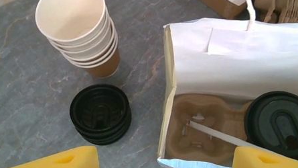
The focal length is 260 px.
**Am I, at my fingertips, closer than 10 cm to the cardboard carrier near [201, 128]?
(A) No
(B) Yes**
A

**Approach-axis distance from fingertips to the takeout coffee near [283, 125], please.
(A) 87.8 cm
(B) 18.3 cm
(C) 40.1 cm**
B

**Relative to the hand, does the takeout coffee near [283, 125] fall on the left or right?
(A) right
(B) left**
A

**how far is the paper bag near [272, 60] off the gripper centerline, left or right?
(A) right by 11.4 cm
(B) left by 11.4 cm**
A

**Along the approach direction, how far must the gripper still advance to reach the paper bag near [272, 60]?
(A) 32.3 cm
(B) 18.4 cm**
B

